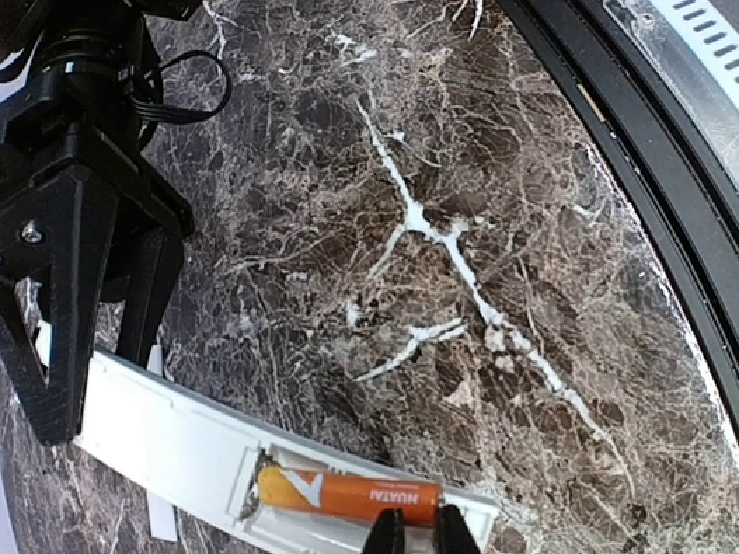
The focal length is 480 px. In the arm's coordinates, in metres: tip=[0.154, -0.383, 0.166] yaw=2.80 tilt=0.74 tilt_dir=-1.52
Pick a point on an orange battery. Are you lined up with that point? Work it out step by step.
Orange battery: at (354, 498)
Spot straight below the gripper: (517, 446)
Error right in the image ≈ -0.013 m
Error up in the image ≈ 0.006 m, ignoring height (the point only appears below the landing spot because of the viewpoint)
Image right, in the arm's axes = (cos(yaw), sin(yaw)) = (cos(2.80), sin(2.80)) = (-0.942, 0.335)
Image up, in the arm's axes = (-sin(yaw), cos(yaw)) = (-0.335, -0.942)
Move = error right × image right + error up × image up = -0.013 × (-0.942, 0.335) + 0.006 × (-0.335, -0.942) = (0.010, -0.010) m
Goal = tip + move = (0.154, -0.383) + (0.010, -0.010) = (0.164, -0.393) m
Length of the move = √(0.010² + (-0.010)²) = 0.014 m
Lined up (within 0.02 m)? 0.014 < 0.02, so yes
